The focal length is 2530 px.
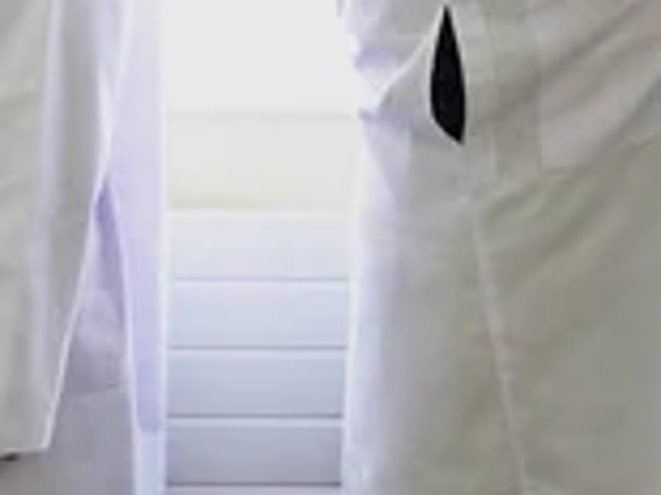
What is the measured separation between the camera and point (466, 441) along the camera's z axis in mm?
1939

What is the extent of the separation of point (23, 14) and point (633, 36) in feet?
1.55

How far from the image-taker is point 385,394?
1966mm

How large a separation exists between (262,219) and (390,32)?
17.6 inches

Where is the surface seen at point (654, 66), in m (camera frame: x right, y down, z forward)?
(0.24, -0.14, 1.93)

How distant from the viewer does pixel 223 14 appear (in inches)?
102

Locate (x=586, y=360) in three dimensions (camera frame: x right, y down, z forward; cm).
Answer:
(19, 8, 194)

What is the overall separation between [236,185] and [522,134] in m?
0.56

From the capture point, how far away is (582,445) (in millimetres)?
1945

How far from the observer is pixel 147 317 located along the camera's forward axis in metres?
1.96

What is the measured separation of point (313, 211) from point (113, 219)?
530 mm

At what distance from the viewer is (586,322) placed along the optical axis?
194 cm

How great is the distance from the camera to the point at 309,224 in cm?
234

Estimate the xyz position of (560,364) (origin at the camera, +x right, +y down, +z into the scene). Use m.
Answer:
(0.17, 0.09, 1.93)

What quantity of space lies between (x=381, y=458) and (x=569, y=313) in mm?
183

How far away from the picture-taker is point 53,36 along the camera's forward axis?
1735mm

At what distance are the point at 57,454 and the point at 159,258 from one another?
0.19 m

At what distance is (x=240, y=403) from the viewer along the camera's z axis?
92.6 inches
